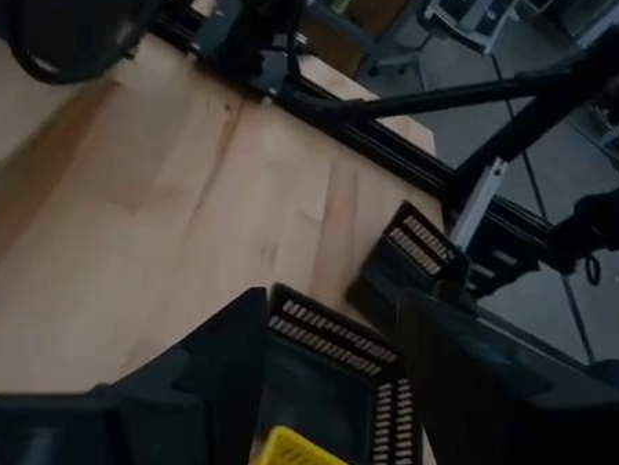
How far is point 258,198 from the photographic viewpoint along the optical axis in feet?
1.591

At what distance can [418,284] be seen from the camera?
1.779 feet

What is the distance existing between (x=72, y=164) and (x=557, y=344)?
2.455 m

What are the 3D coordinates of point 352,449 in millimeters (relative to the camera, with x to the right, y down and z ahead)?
(36, 183, 377)

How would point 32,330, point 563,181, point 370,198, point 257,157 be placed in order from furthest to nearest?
point 563,181
point 370,198
point 257,157
point 32,330

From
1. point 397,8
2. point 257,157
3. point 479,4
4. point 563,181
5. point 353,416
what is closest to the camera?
point 353,416

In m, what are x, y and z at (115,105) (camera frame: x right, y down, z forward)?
(-0.199, -0.130, 0.449)

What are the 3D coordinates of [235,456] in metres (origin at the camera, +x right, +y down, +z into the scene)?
(-0.013, 0.038, 0.074)

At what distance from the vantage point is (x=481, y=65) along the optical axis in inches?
153.62

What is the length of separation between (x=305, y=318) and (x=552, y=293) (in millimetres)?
2547

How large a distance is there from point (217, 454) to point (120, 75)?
50.0 centimetres

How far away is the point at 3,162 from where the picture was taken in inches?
12.24

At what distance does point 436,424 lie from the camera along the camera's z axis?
0.279ft

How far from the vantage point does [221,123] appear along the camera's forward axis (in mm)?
520

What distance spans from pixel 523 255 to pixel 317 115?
1.374 ft

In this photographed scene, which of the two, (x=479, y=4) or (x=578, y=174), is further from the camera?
(x=578, y=174)

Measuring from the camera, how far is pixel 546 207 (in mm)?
3147

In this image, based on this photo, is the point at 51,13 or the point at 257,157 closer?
the point at 51,13

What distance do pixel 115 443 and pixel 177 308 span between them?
34.5 centimetres

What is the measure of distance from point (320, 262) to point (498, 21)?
274.4 cm

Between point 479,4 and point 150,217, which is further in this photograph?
point 479,4

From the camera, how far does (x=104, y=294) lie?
33.7 centimetres

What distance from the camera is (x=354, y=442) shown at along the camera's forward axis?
383 mm
